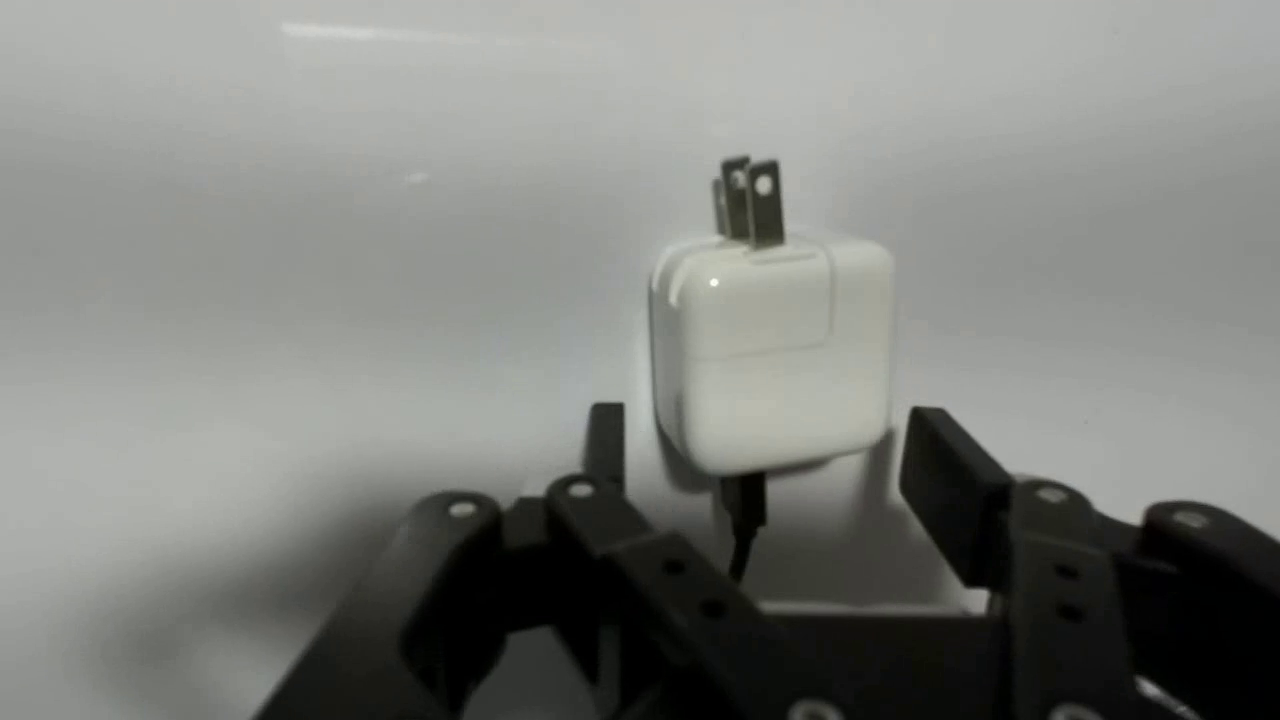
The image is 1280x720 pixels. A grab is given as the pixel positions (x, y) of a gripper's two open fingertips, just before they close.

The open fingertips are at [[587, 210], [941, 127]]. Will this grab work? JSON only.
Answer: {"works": false, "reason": "slips"}

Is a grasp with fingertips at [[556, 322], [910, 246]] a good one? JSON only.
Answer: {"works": true}

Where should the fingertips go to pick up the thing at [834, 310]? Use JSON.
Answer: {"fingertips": [[558, 401], [914, 281]]}

